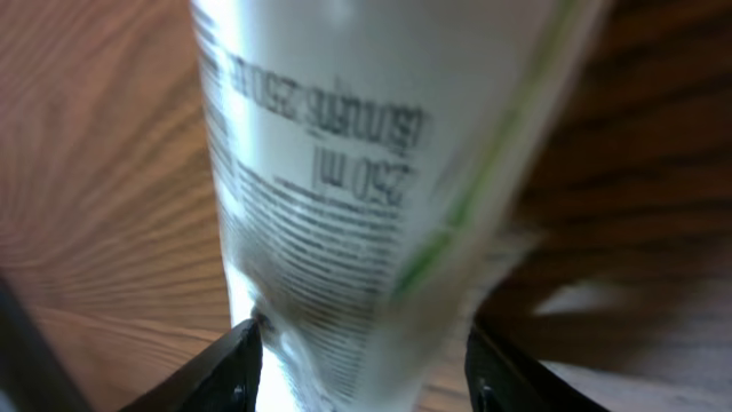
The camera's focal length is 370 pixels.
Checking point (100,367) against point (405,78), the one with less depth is point (405,78).
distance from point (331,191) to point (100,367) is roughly 32 centimetres
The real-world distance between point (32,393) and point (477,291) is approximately 45 centimetres.
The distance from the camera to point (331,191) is 7 centimetres.
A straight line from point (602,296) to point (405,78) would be 6 centimetres long.
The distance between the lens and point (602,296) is 8 centimetres.
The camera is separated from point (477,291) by 9 centimetres.
